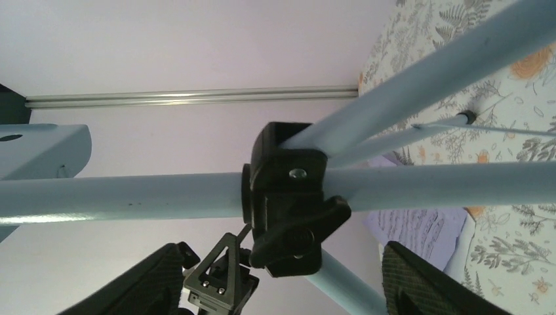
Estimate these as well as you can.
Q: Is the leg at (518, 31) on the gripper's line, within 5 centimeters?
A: no
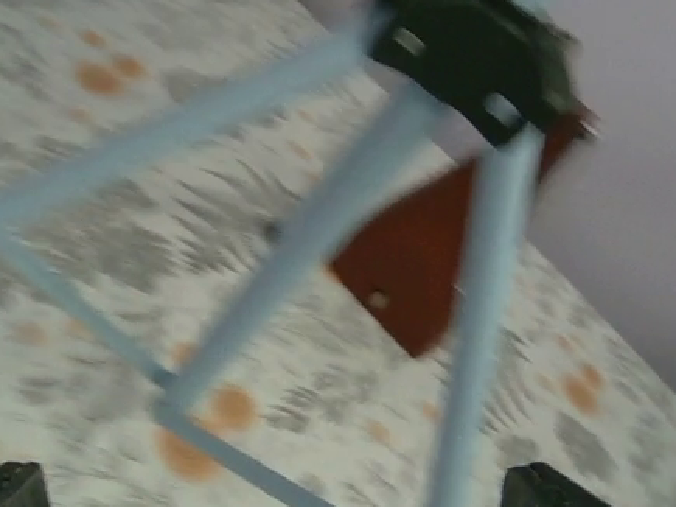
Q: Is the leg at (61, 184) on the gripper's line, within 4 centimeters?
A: no
